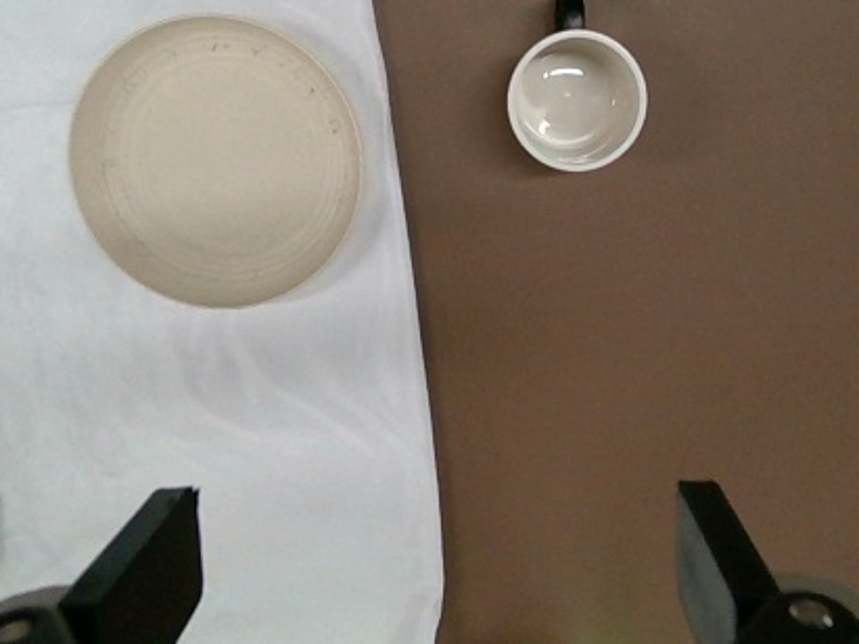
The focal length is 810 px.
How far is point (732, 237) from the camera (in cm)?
65.1
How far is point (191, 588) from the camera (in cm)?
14.4
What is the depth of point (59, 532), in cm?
68.7
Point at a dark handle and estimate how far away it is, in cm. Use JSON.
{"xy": [567, 13], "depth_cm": 58.3}
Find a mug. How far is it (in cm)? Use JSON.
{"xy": [577, 97], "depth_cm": 62.7}
